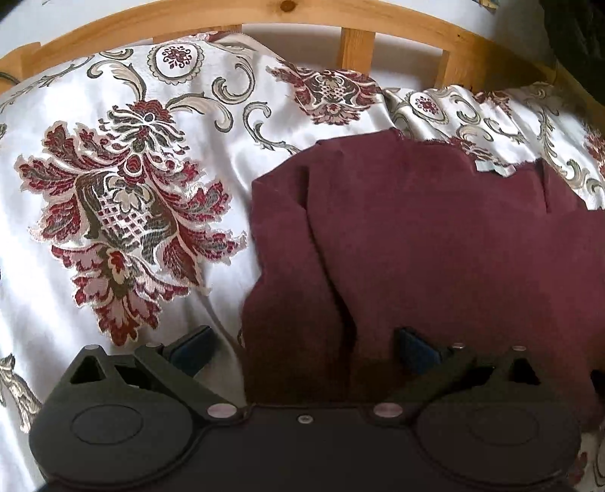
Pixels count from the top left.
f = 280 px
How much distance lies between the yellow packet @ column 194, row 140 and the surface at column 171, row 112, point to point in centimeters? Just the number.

No yellow packet visible

Estimate how far the surface at column 397, row 371 lies from the surface at column 170, row 54 in the physical scene. [centimeters] Just the number.

34.1

Determine whether the surface at column 466, row 240 is positioned at a distance of less than 10cm from the camera.

Nope

